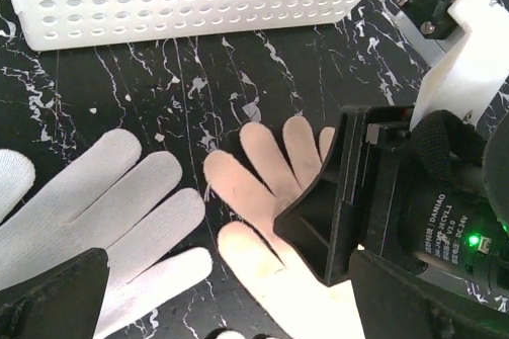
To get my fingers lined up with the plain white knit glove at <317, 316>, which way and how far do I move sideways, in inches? right 2.5
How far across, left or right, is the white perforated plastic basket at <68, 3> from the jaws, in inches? left 3.7
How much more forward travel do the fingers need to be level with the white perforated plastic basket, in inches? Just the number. 6.1
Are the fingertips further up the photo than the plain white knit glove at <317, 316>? yes
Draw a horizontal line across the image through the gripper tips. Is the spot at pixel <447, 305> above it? no
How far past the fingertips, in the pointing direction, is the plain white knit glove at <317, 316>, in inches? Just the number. 1.8
